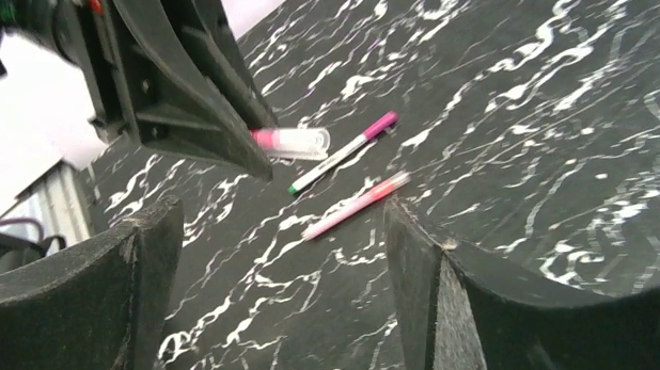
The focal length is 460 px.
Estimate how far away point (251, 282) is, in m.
0.469
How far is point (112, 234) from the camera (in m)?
0.108
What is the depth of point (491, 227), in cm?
40.1
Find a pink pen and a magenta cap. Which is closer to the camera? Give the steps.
Pink pen: at (382, 190), depth ≈ 46.0 cm
Magenta cap: at (389, 119), depth ≈ 50.7 cm
Compare the depths: 46.0 < 50.7
Answer: pink pen
